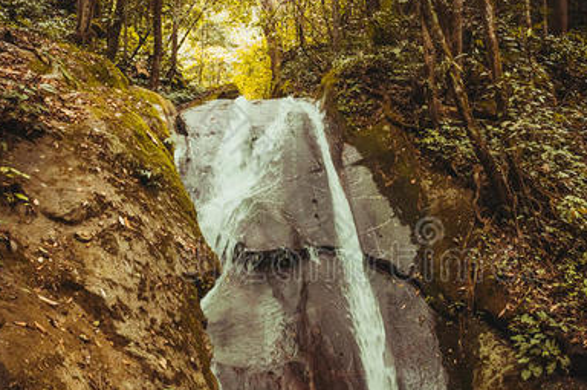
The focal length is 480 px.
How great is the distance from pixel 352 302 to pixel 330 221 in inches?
58.7

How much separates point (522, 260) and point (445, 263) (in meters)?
1.12

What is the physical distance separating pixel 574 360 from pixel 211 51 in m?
23.5

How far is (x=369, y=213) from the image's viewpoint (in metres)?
8.17

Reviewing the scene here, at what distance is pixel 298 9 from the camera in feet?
59.0

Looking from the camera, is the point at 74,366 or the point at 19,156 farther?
the point at 19,156

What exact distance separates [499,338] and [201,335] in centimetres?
395

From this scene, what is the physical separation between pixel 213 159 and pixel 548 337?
633 cm

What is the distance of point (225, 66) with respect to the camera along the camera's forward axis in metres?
26.9

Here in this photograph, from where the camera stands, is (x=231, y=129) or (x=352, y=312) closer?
(x=352, y=312)

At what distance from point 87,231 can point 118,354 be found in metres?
1.37

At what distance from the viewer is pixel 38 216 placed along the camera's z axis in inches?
189

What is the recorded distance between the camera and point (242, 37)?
26581mm

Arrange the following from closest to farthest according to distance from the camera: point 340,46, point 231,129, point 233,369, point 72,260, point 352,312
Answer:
point 72,260 < point 233,369 < point 352,312 < point 231,129 < point 340,46

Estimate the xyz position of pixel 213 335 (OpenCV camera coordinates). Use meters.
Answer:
(-1.00, 1.79, 6.10)

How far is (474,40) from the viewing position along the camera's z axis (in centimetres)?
1116

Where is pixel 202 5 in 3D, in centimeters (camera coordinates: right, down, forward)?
(-316, -673, 1846)

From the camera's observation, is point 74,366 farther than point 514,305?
No

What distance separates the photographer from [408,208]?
7983 millimetres

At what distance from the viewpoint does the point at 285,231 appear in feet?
24.4

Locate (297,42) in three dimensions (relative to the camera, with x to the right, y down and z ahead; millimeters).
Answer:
(244, -6216, 20535)

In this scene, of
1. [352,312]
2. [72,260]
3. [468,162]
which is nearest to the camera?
[72,260]

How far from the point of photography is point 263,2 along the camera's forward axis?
20496 mm
